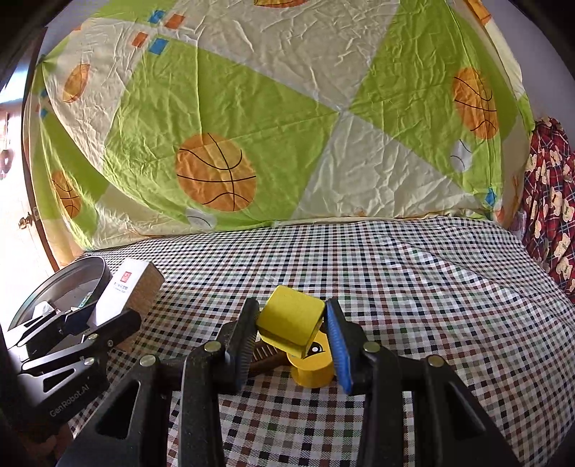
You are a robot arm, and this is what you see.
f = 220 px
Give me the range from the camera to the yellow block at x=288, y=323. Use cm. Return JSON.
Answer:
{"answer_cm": 10.5}
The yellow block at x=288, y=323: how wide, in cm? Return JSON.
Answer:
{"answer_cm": 3.0}
